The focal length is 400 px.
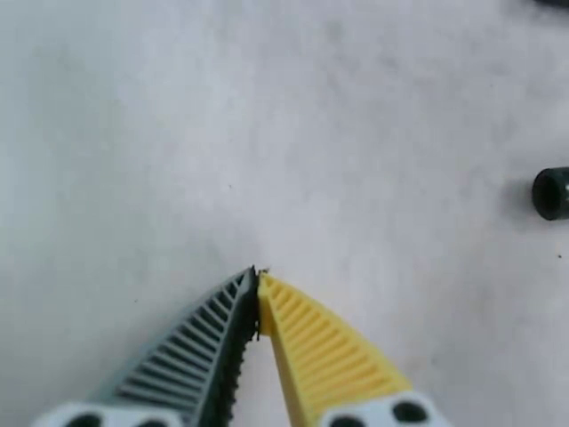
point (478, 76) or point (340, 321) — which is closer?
point (340, 321)

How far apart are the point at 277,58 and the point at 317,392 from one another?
0.138 meters

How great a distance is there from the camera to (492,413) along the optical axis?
0.454 feet

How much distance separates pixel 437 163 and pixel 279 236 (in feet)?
0.226

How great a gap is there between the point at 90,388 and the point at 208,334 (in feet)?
0.251

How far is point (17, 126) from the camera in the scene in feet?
0.577

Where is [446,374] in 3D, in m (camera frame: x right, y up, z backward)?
(0.057, -0.056, -0.142)

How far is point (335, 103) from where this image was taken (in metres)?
0.168

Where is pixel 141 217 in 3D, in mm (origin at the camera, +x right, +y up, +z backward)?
(-57, -1, -160)

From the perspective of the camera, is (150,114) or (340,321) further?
(150,114)

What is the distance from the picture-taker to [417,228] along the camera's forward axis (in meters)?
0.154

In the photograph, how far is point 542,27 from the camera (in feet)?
0.552

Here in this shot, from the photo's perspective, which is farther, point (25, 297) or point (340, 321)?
point (25, 297)

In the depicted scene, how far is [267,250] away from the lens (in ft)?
0.507

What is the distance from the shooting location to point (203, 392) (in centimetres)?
8.2

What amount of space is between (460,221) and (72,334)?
15.3 cm

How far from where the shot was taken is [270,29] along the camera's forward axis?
17.6 cm

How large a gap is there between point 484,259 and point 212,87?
128mm

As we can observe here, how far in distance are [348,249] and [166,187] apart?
7.7 centimetres

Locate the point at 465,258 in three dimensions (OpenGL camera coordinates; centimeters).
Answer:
(6.7, -1.6, -15.0)

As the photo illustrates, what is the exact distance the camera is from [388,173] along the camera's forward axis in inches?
6.28
